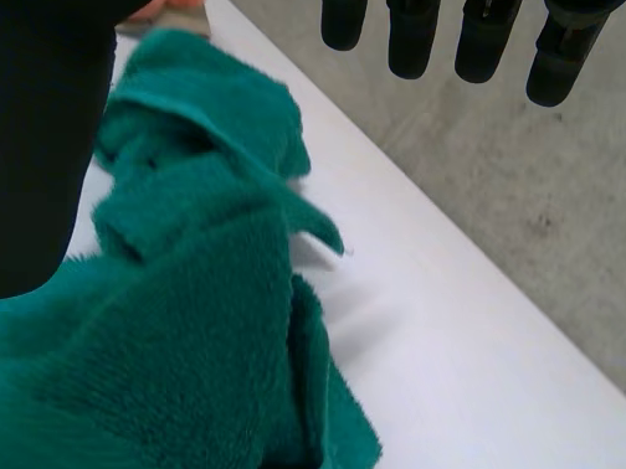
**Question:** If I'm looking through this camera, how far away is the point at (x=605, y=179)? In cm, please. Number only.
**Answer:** 51.4

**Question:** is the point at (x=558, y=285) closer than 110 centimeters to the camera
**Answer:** Yes

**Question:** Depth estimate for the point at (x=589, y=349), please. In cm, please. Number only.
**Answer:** 54.6

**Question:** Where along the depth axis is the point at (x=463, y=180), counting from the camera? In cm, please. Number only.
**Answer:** 59.9

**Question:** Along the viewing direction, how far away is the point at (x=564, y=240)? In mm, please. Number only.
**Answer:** 545

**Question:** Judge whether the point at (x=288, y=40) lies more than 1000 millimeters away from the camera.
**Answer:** No

